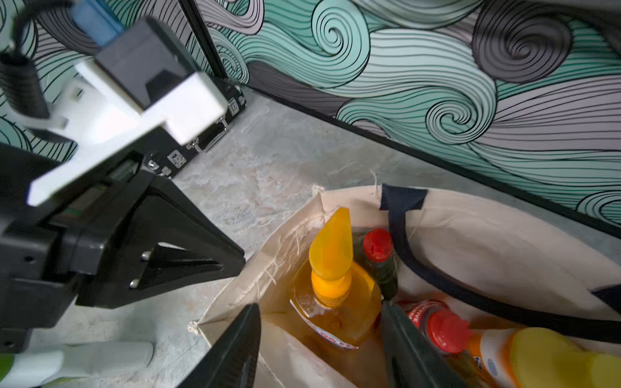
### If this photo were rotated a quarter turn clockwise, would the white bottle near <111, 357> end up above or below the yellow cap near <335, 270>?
Above.

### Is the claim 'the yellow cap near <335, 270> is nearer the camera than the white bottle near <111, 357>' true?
Yes.

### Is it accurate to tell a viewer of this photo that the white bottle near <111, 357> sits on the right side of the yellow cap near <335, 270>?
No.

